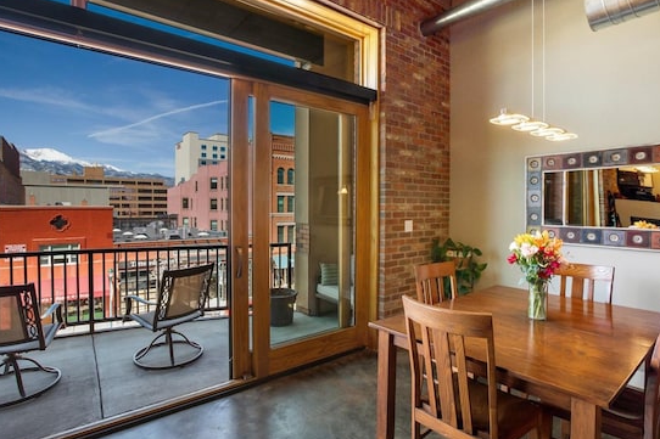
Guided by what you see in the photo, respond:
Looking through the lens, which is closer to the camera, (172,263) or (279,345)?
(279,345)

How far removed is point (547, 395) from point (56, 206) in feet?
14.6

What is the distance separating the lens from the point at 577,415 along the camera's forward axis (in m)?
1.35

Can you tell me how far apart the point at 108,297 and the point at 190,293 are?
1445mm

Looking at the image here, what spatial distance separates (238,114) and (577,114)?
2977 mm

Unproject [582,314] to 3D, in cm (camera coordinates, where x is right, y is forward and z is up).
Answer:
(155, 221, -58)

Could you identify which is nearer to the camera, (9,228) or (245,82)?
(245,82)

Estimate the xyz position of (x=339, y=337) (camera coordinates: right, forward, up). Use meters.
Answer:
(0.08, 3.40, -1.12)

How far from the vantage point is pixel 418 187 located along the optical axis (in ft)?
12.4

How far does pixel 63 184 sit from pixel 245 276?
8.15 feet

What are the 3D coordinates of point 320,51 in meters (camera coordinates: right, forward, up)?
(-0.09, 3.32, 1.61)

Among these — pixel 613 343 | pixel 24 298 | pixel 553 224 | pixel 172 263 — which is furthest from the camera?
pixel 172 263

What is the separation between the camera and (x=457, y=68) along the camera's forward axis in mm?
4028

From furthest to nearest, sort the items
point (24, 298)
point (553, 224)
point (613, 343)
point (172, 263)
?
point (172, 263)
point (553, 224)
point (24, 298)
point (613, 343)

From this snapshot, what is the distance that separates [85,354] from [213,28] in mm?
3292

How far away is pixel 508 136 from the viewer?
3612 millimetres

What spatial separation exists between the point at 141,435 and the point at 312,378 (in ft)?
4.19

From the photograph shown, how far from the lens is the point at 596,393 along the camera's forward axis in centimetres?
130

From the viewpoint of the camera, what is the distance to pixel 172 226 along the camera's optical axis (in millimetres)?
4356

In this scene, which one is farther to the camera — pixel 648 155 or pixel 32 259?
pixel 32 259

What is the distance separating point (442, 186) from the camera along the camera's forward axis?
409 centimetres

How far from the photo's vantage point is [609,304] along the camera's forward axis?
7.76 ft

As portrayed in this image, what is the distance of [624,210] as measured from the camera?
291 cm
